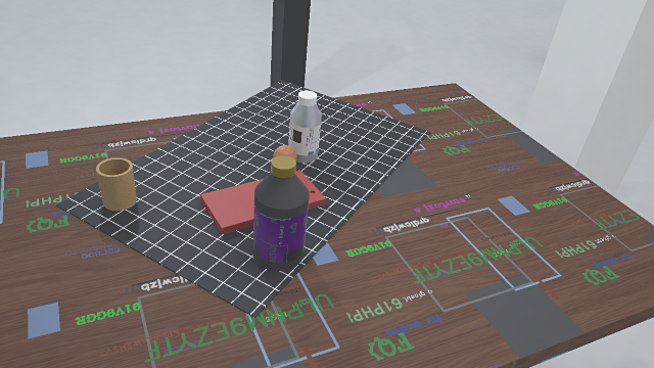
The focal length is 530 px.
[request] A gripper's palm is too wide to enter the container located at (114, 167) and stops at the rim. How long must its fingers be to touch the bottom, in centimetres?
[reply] 5.6
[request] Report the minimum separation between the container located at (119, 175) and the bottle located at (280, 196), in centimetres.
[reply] 19.7
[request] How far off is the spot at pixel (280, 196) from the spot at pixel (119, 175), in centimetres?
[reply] 25.2
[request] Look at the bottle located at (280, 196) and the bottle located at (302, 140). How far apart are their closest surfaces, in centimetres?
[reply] 19.5
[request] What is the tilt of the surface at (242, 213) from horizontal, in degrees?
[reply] 0
